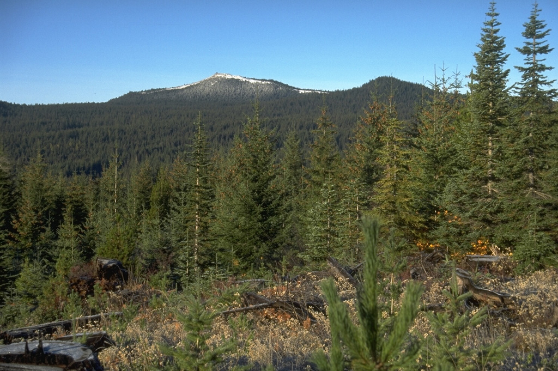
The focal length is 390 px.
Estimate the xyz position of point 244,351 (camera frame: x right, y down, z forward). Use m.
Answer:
(-0.33, 1.57, 3.65)

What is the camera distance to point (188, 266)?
20.2 m

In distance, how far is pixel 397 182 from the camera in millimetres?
14344

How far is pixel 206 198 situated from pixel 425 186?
37.3ft

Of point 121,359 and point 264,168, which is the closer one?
point 121,359

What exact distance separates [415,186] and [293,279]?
338 inches

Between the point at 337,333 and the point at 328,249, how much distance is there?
14928 mm

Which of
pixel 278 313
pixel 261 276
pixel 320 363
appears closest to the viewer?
pixel 320 363

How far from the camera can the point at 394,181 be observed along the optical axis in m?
14.3

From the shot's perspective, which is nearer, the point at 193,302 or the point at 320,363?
the point at 320,363

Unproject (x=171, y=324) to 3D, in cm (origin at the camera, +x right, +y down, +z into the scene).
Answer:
(-135, 176, 489)

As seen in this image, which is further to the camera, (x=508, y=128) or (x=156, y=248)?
(x=156, y=248)

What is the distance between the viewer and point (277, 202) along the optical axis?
66.9ft

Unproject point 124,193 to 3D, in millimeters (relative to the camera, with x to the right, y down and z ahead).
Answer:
(-21468, 1136, 53812)

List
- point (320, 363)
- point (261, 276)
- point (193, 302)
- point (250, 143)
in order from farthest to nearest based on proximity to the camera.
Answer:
point (250, 143)
point (261, 276)
point (193, 302)
point (320, 363)

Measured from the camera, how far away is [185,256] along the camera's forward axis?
20188mm

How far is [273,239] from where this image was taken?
65.0ft

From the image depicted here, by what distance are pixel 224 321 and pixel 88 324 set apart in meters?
1.76

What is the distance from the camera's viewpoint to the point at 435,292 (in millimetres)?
5645

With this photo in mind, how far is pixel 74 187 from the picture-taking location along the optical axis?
41.3 metres

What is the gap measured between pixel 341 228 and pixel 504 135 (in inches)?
272

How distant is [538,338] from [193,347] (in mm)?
3243

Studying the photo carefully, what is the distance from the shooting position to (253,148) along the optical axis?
21219 millimetres
